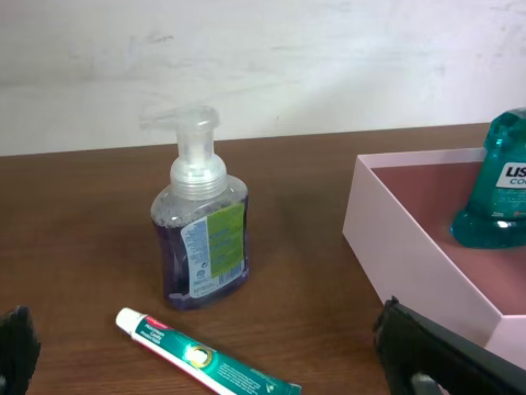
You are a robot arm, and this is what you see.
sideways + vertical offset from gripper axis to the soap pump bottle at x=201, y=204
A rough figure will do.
left by 1 cm, down by 4 cm
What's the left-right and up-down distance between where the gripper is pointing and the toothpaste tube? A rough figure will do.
right by 1 cm, down by 14 cm
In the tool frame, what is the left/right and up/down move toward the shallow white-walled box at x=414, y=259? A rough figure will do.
right by 14 cm, down by 8 cm
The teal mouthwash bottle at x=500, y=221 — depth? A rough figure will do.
33 cm
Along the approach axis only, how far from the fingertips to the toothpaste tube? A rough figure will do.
9 cm
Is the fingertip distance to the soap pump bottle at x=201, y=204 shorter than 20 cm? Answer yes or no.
yes
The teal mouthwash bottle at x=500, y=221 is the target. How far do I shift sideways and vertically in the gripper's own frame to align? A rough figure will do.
right by 27 cm, down by 9 cm
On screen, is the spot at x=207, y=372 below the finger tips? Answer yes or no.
yes
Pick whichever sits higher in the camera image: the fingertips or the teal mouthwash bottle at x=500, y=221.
the teal mouthwash bottle at x=500, y=221
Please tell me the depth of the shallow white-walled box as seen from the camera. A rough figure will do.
25 cm
